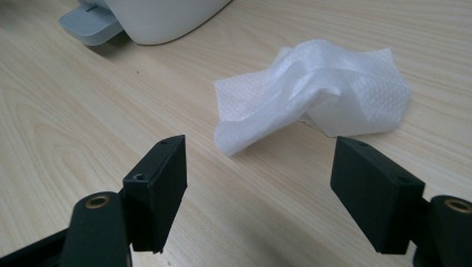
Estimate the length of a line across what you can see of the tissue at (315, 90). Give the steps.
Actual span ≈ 13.3 cm
Opposite edges: (219, 106), (403, 77)
Span in the image = √((403 - 219)² + (106 - 77)²) = 186 px
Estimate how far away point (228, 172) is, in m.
0.153
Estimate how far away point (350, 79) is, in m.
0.139
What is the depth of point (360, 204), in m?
0.080
